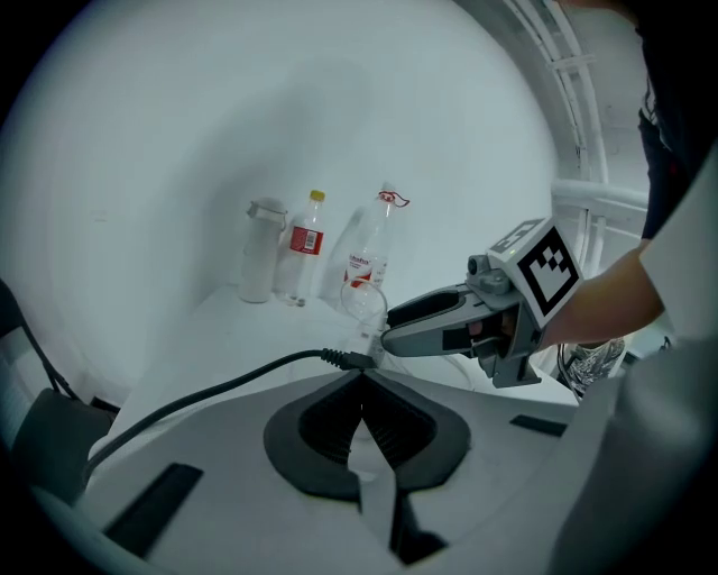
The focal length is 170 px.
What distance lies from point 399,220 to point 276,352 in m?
0.393

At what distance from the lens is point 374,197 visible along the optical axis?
367mm

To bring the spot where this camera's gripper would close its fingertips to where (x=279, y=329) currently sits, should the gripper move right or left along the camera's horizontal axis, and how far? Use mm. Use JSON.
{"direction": "left", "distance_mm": 141}

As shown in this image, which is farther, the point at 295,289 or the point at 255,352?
the point at 295,289

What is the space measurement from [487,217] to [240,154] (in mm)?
792

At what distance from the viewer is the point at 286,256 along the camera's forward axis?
0.326m

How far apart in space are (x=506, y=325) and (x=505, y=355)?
2.9cm

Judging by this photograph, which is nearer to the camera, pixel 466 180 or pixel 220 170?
pixel 220 170

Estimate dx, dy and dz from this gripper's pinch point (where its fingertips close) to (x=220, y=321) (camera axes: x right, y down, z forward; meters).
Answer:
(-0.230, 0.003, 0.113)

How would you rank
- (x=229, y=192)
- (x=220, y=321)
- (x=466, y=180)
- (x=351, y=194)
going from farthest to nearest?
(x=466, y=180) > (x=351, y=194) > (x=229, y=192) > (x=220, y=321)

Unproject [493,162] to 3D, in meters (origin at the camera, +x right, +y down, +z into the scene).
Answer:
(0.545, -0.510, 0.491)

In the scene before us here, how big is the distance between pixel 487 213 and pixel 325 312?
27.10 inches

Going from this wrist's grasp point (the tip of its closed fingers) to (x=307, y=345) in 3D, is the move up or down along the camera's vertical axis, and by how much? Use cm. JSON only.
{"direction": "down", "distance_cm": 3.7}

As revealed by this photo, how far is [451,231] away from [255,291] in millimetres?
563

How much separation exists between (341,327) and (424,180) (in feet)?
1.428

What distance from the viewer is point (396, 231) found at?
0.417 metres

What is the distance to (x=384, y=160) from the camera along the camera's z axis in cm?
34.6

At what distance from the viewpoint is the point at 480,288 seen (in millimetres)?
136

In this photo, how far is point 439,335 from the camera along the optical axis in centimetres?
12.7

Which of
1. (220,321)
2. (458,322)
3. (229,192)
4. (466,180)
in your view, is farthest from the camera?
(466,180)

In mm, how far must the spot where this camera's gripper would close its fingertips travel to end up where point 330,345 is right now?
173

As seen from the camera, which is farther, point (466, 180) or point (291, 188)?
point (466, 180)

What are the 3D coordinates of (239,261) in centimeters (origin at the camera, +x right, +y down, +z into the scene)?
(-24.8, -5.3, 30.4)

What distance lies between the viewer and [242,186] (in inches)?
10.25

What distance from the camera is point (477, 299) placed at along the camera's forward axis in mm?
132

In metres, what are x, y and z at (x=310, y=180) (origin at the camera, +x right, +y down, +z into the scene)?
(-0.101, -0.218, 0.305)

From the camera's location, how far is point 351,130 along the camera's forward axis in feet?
0.978
